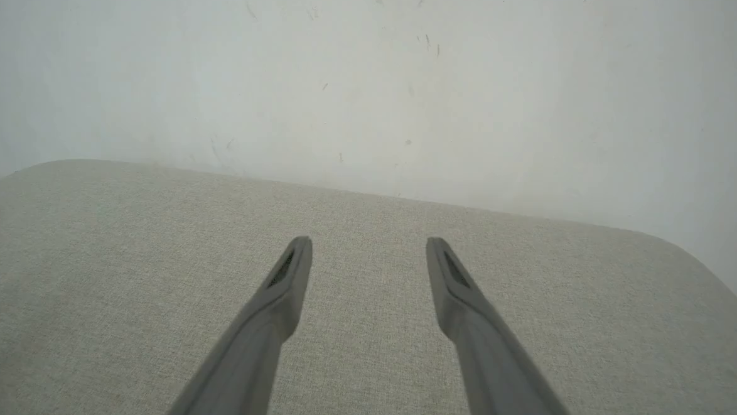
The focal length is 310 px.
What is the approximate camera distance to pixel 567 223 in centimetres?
46.2

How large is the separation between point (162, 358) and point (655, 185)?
756mm

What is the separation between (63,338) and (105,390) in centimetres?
6.6

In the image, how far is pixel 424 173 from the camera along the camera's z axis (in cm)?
59.2

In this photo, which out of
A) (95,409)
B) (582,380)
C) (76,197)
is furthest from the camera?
(76,197)

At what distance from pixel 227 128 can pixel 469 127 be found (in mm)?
458

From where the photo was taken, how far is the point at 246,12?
0.480 metres

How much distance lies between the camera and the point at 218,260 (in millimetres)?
309

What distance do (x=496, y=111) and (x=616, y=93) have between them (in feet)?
0.587

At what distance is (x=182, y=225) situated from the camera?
356 mm

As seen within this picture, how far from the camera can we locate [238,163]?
2.108 ft

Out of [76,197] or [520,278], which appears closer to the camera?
[520,278]

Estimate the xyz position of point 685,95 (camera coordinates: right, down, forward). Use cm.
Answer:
(48.8, -17.3, 44.5)

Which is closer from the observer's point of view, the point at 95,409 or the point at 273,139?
the point at 95,409

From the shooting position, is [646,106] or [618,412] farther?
[646,106]

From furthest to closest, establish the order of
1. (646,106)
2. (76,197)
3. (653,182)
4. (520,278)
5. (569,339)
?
(653,182), (646,106), (76,197), (520,278), (569,339)

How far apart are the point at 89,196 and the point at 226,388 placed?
0.488 meters

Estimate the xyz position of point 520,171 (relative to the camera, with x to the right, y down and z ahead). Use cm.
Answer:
(27.8, -6.6, 55.8)

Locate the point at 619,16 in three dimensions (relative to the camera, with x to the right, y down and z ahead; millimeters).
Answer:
(349, -267, 405)

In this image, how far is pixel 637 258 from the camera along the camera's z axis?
0.389 m

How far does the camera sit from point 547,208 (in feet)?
1.943

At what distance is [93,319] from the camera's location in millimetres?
244
